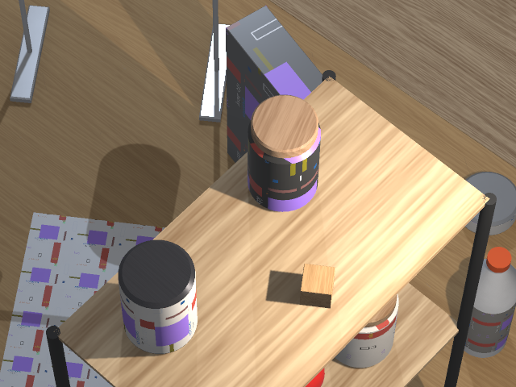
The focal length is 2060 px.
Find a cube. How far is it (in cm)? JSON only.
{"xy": [317, 285], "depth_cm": 205.2}
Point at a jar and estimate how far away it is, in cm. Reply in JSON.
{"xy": [283, 153], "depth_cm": 202.5}
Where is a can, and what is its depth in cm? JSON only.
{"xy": [158, 296], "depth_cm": 195.7}
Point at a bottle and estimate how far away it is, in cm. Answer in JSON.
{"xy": [493, 305], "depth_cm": 258.6}
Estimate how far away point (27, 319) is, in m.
2.743
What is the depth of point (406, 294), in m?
2.420
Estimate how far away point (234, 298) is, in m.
2.079
